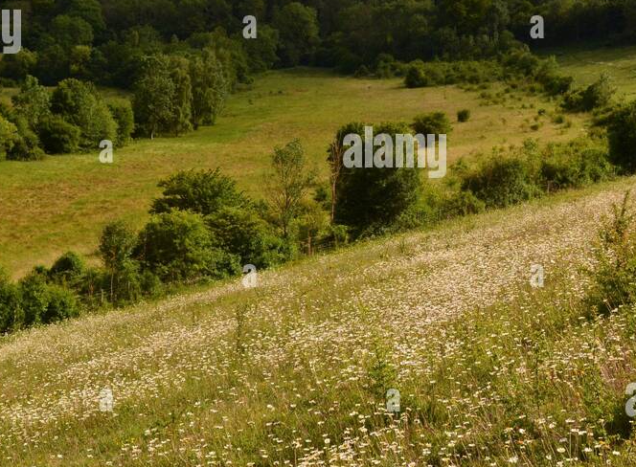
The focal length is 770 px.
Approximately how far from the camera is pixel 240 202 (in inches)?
2195

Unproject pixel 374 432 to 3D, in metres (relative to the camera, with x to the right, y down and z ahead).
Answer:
(0.67, 2.28, 8.97)

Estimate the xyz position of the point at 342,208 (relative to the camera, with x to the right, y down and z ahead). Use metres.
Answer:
(1.69, -1.71, 51.88)

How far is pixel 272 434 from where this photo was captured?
10145 mm

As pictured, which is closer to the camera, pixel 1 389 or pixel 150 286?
pixel 1 389

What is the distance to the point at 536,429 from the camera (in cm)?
789

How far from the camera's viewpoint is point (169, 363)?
1761cm

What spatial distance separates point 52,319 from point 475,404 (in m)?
37.8

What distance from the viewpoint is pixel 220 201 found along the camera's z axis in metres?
54.8

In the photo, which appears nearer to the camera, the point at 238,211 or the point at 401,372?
the point at 401,372

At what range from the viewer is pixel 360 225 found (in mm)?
50219

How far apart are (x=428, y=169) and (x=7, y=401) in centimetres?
4606

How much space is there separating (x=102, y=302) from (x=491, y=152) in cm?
3463

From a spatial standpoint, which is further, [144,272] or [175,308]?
[144,272]

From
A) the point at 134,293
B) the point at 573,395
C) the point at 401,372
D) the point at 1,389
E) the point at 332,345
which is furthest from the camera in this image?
the point at 134,293

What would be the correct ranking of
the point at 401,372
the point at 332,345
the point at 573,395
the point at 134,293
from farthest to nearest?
the point at 134,293, the point at 332,345, the point at 401,372, the point at 573,395

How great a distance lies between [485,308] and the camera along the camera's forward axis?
13599mm

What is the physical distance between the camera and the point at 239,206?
180ft

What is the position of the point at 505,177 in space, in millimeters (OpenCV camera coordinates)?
(12084, -3604, 48861)

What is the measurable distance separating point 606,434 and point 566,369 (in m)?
2.11

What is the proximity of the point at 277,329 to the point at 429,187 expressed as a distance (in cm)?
3730

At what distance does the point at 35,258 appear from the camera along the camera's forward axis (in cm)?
6603

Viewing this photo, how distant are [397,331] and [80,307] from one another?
109 ft
